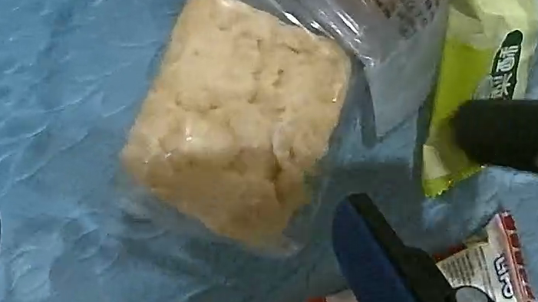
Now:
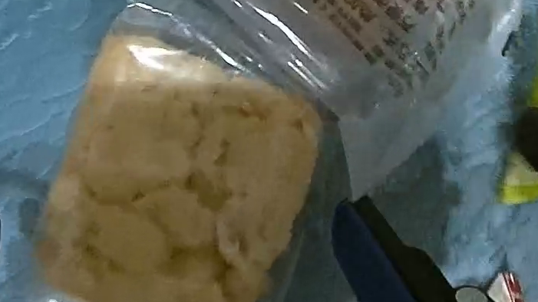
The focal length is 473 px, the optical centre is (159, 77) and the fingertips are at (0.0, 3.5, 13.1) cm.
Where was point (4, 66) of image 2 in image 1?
[96, 19]
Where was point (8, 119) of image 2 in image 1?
[98, 61]
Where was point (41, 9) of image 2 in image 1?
out of view
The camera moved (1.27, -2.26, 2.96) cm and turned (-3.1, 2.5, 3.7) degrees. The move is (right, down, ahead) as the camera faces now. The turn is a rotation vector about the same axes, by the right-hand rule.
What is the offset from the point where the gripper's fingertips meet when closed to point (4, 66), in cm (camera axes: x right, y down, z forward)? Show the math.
Match in image 1: (96, 19)
Lens distortion: small
With the camera's turn undone = (96, 19) rotated by (3.1, -2.5, -3.7) degrees = (70, -3)
Disparity in y = -3 - 66 = -69 px
Pixels from centre = -3 - 77 = -80 px
Depth = (focal length * move down - pixels from centre * move ahead) / disparity = (473 * (-2.26) - (-80) * 2.96) / (-69) = (-1068.98 - (-236.8)) / (-69) = -832.18 / (-69) = 12.1 cm
Right of the camera = (x - centre x) * depth / focal length = (4 - 159) * 12.1 / 473 = -4.0 cm
Down from the camera = (y - centre y) * depth / focal length = (66 - 77) * 12.1 / 473 = -0.3 cm
From the fingertips = (right, down, depth) - fingertips = (-4.0, -0.3, 12.1) - (0.0, 3.5, 13.1) = (-4.0, -3.8, -1.0) cm
Between the fingers? no
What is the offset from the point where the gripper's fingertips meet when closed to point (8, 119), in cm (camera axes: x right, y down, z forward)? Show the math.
Match in image 1: (98, 61)
Lens distortion: small
With the camera's turn undone = (98, 61) rotated by (3.1, -2.5, -3.7) degrees = (75, 40)
Disparity in y = 40 - 119 = -79 px
Pixels from centre = 40 - 77 = -37 px
Depth = (focal length * move down - pixels from centre * move ahead) / disparity = (473 * (-2.26) - (-37) * 2.96) / (-79) = (-1068.98 - (-109.52)) / (-79) = -959.46 / (-79) = 12.1 cm
Right of the camera = (x - centre x) * depth / focal length = (8 - 159) * 12.1 / 473 = -3.9 cm
Down from the camera = (y - centre y) * depth / focal length = (119 - 77) * 12.1 / 473 = 1.1 cm
From the fingertips = (right, down, depth) - fingertips = (-3.9, 1.1, 12.1) - (0.0, 3.5, 13.1) = (-3.9, -2.4, -1.0) cm
Between the fingers? no
